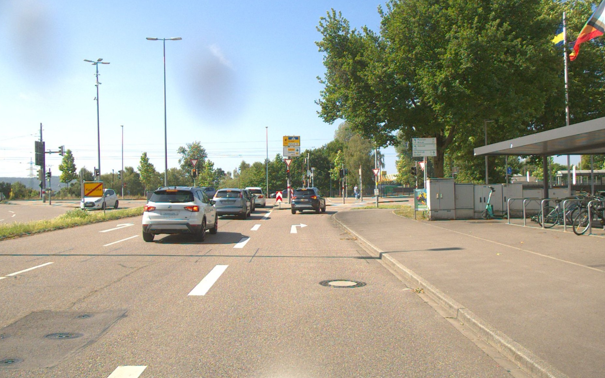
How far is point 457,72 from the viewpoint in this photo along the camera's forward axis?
808 inches

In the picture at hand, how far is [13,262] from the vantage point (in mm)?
11188

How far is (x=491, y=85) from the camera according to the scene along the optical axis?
20065 mm

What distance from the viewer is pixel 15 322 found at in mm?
6123

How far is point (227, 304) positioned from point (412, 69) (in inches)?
664

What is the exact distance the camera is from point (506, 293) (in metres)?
7.00

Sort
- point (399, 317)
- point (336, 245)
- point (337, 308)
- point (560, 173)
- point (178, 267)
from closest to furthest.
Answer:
point (399, 317) → point (337, 308) → point (178, 267) → point (336, 245) → point (560, 173)

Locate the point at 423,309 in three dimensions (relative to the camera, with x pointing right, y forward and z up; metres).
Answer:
(1.56, 6.74, -1.48)

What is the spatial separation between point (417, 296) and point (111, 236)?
40.0 ft

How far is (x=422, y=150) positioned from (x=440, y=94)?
2652 millimetres

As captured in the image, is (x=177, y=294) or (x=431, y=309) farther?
(x=177, y=294)

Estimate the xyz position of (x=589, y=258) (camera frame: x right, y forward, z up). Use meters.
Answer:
(5.23, 9.53, -1.22)

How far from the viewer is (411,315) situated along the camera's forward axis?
21.0ft

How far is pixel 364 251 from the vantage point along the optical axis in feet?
42.9

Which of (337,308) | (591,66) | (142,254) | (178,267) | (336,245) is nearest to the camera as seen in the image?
(337,308)

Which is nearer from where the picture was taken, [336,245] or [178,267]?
[178,267]

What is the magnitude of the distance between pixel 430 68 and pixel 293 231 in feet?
28.9

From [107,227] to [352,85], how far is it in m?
11.8

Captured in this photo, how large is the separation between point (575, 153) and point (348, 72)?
31.4ft

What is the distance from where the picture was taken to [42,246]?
14.0m

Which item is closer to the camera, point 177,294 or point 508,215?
point 177,294

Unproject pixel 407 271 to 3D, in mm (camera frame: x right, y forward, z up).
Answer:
(1893, 9405, -1409)

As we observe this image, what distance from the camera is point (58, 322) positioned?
614 centimetres
